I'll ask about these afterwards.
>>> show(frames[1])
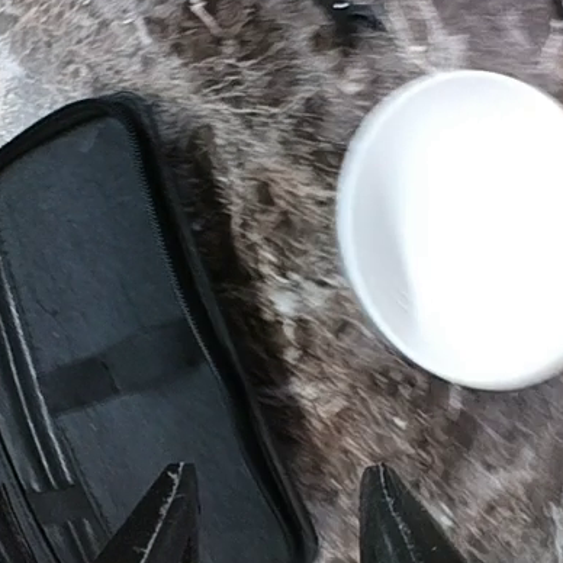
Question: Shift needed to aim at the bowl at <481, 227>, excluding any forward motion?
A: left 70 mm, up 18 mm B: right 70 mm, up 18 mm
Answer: B

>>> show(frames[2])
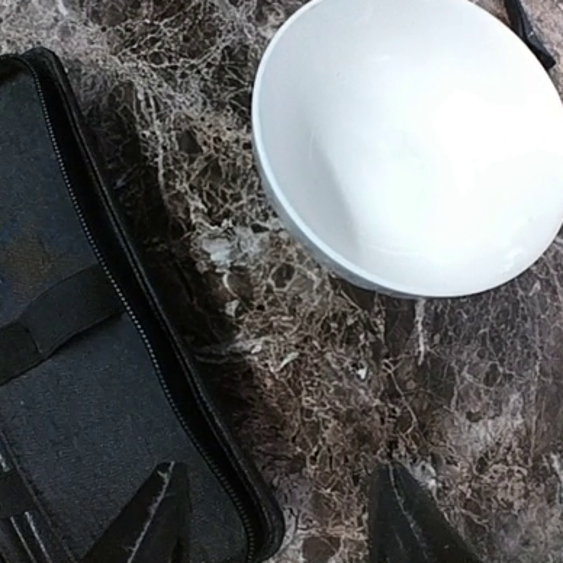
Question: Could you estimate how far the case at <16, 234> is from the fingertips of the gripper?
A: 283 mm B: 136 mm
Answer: B

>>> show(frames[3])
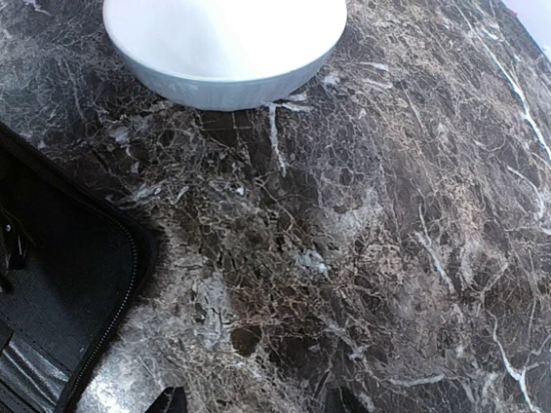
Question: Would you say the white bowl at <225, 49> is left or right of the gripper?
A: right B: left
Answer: B

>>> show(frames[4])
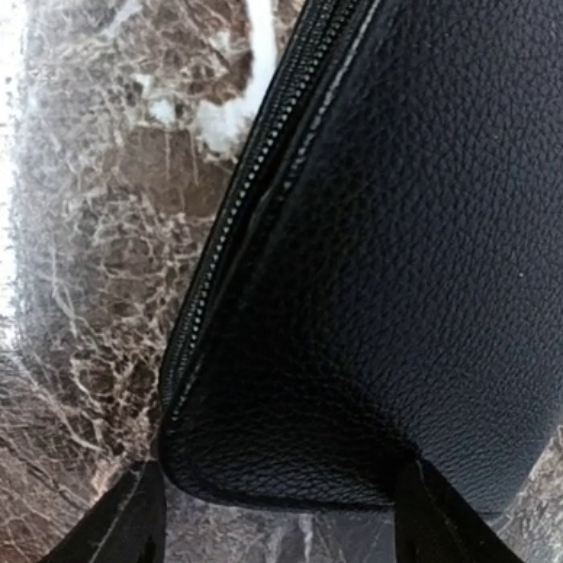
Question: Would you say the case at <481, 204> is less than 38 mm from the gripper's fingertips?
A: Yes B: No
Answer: B

